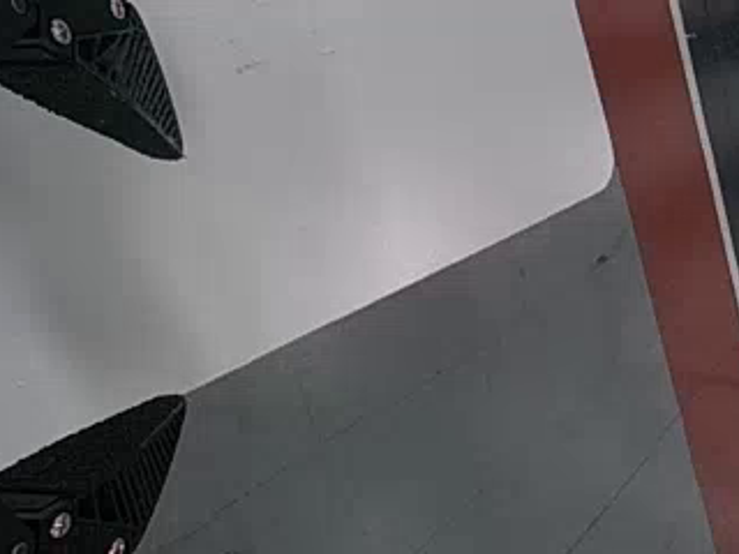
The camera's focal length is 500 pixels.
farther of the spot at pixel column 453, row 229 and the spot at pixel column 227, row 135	The spot at pixel column 453, row 229
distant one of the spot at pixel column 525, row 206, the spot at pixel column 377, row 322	The spot at pixel column 377, row 322
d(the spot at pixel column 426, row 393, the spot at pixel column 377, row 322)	9.7 inches
